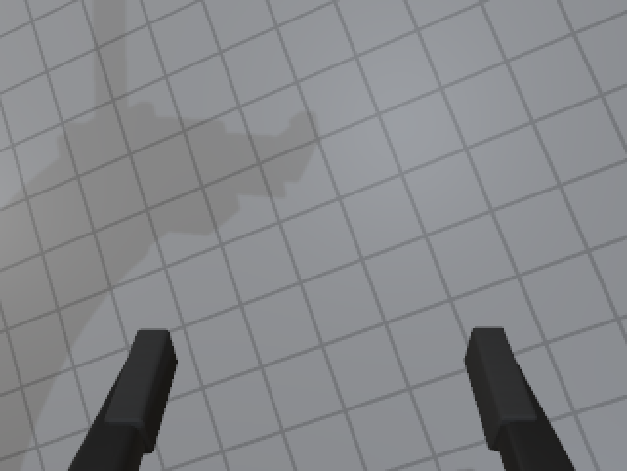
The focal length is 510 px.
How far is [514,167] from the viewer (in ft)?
0.86

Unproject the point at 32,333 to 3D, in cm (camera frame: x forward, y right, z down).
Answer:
(30.2, -16.5, 5.7)

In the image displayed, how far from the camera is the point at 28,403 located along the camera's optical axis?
297 mm

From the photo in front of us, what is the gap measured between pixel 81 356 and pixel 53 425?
42 mm

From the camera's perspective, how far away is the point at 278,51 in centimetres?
29.6

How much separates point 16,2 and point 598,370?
0.40 m

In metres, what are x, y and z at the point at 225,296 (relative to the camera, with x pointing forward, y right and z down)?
(0.283, -0.048, 0.034)

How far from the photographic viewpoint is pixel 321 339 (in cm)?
26.9

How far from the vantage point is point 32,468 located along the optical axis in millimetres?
291

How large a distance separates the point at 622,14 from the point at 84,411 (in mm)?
355

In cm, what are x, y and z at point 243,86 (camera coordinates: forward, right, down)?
(29.7, -4.0, -8.4)

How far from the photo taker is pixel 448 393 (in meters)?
0.25

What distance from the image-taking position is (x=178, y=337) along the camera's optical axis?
0.934 feet

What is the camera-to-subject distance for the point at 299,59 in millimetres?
293

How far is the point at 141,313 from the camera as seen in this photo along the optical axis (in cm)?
29.1
